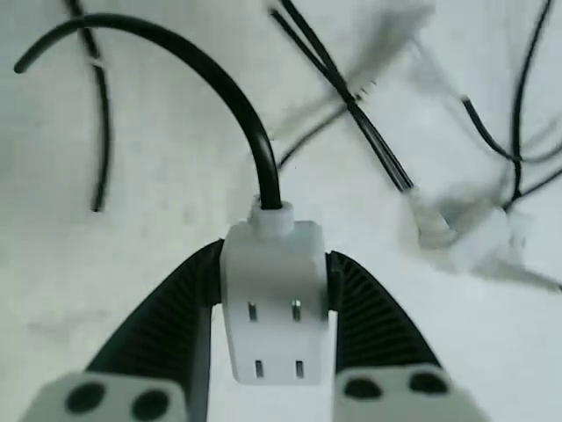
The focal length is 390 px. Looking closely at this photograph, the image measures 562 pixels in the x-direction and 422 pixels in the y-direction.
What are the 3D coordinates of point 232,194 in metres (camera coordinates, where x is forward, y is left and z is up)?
(0.219, 0.031, 0.009)

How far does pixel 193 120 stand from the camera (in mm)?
206

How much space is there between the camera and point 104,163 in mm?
196

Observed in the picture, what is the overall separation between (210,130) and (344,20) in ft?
0.326

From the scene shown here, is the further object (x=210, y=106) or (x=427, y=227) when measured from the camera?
(x=427, y=227)

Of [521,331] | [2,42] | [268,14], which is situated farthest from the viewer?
[521,331]

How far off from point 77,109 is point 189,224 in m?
0.077

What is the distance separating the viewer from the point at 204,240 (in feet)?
0.714

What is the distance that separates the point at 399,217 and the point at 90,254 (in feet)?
0.597

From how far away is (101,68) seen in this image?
18.9cm

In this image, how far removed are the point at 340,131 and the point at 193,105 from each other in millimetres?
85

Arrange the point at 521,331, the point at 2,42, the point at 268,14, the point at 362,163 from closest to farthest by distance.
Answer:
the point at 2,42 < the point at 268,14 < the point at 362,163 < the point at 521,331

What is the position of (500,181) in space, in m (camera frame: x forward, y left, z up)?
(0.279, -0.149, 0.021)

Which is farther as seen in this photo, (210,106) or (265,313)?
(210,106)

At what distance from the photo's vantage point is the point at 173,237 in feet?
0.695

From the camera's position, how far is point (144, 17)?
19.2cm

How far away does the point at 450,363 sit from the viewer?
289 millimetres

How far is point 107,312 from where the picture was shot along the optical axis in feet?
0.679

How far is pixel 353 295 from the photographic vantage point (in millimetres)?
111

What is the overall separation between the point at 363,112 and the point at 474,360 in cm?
20.3

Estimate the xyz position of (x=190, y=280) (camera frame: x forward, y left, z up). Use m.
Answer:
(0.112, 0.028, -0.019)

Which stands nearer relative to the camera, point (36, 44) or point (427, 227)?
point (36, 44)

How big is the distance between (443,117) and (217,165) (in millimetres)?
149
